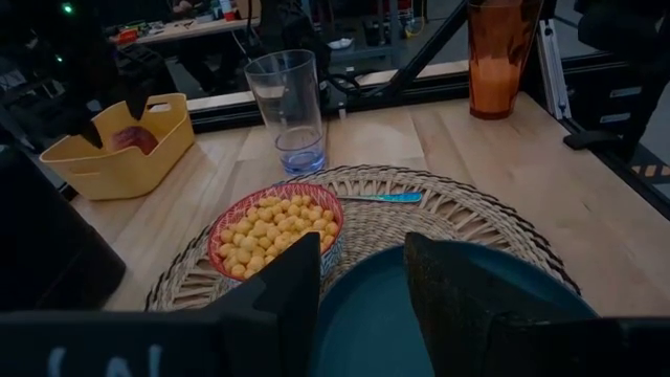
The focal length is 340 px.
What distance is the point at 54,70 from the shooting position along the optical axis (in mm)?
367

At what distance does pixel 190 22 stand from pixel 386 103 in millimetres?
2628

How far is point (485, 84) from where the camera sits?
0.482 metres

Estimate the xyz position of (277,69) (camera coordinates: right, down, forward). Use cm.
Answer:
(-7.7, -15.8, 43.8)

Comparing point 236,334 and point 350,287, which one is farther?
point 350,287

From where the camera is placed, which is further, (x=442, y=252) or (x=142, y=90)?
(x=142, y=90)

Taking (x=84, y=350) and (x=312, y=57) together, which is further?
(x=312, y=57)

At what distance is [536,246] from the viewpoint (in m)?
0.298

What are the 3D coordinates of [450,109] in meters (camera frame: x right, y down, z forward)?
(0.184, -0.133, 0.550)

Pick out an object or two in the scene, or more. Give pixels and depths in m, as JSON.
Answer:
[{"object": "red-rimmed bowl", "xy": [275, 226], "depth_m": 0.299}, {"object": "teal plate", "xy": [365, 326], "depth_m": 0.253}]

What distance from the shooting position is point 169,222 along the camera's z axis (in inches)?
16.70

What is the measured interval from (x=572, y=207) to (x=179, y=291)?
0.401 metres

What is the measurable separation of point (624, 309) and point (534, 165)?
0.195 m

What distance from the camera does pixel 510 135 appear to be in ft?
1.522

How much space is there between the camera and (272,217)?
1.034 feet

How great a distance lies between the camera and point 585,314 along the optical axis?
0.215 metres

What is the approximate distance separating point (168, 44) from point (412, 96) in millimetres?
2953

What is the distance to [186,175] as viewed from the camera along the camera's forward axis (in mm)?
510
